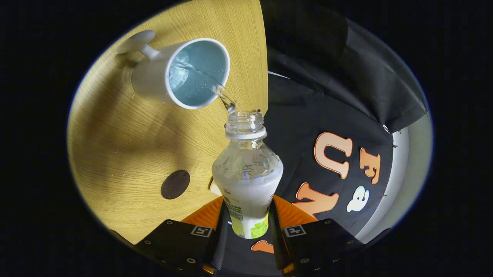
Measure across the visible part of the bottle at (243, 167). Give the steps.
Physical size ≈ 5.4 cm
Opposite edges: (213, 164), (283, 172)
Size in the image = √((283 - 213)² + (172 - 164)²) = 70 px
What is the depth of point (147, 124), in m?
0.14
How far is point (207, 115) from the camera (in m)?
0.29
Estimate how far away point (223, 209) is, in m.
0.11
